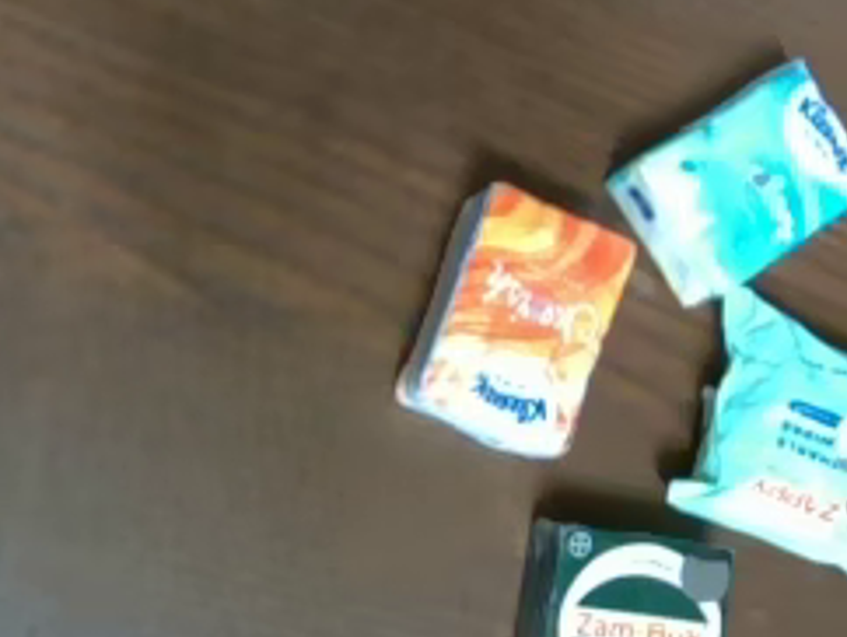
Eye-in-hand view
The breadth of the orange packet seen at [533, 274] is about 5 centimeters.
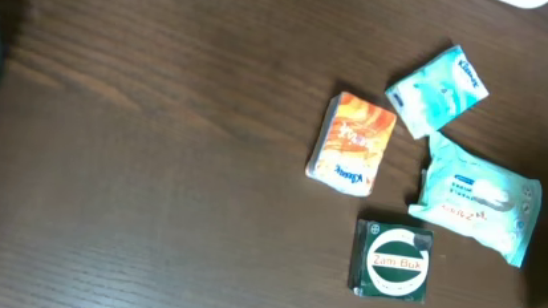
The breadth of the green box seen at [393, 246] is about 7 centimeters.
